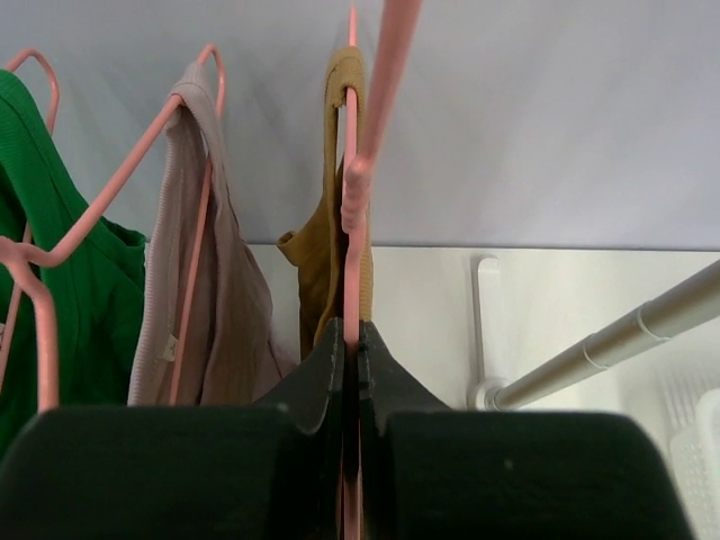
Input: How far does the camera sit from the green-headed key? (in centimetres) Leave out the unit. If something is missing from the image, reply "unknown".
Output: unknown
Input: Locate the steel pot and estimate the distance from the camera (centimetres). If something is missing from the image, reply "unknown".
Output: unknown
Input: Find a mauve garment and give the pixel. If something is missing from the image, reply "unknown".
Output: (214, 304)
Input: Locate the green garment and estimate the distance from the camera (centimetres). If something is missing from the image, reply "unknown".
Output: (79, 304), 26.7 centimetres
